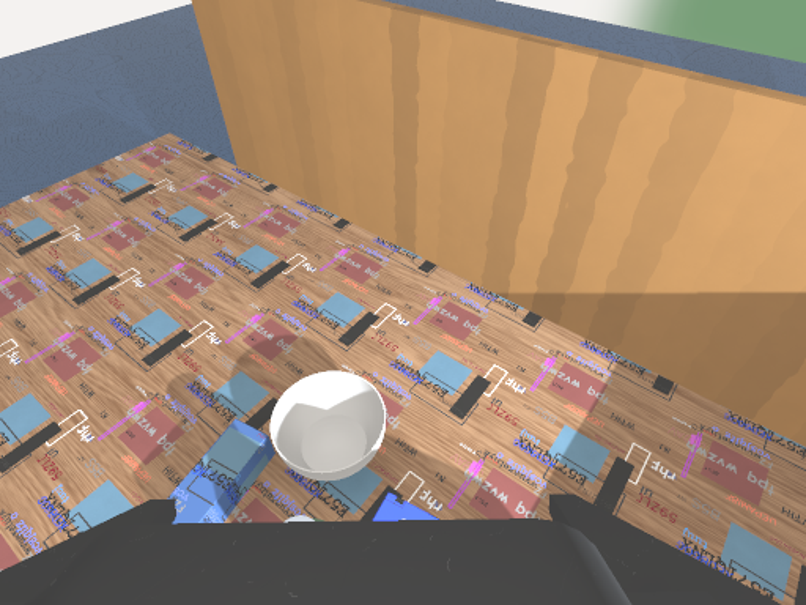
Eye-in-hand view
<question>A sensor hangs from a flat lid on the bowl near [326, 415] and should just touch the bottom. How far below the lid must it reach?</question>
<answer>5 centimeters</answer>
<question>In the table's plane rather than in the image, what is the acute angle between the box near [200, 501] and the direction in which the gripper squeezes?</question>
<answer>62°</answer>
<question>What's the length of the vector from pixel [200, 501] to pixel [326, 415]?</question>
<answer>14 centimeters</answer>
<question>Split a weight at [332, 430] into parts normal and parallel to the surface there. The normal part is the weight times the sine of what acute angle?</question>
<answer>90°</answer>
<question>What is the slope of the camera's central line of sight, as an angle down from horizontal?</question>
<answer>46°</answer>
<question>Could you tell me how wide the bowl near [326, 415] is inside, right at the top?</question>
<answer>10 centimeters</answer>
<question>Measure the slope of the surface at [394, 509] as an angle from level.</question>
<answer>0°</answer>
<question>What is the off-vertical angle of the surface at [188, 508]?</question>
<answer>90°</answer>
